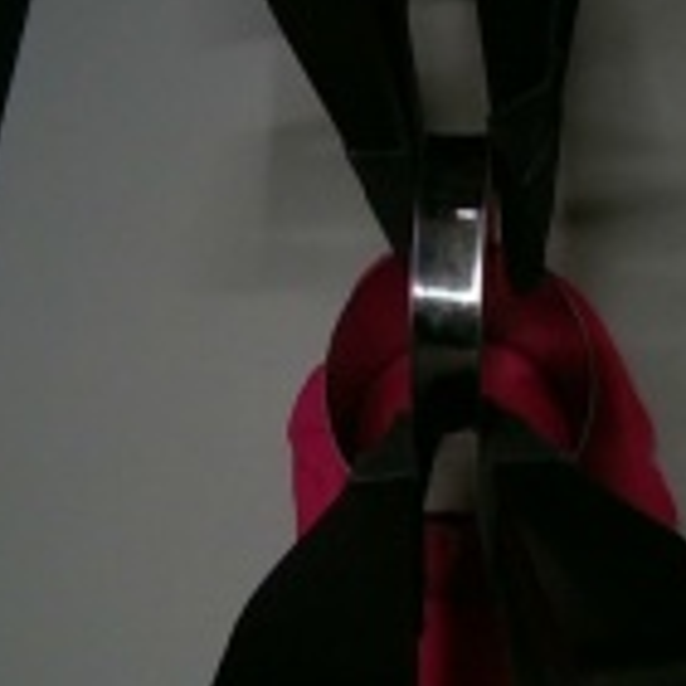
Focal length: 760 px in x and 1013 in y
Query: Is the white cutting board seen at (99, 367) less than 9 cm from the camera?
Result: No
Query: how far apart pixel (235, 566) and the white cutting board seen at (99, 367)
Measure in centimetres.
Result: 5.1 cm
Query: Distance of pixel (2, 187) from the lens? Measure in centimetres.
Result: 20.8 cm
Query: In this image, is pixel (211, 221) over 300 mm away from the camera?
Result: No
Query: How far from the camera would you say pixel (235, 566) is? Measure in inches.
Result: 6.2 in
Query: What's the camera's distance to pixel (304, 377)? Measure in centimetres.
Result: 17.3 cm
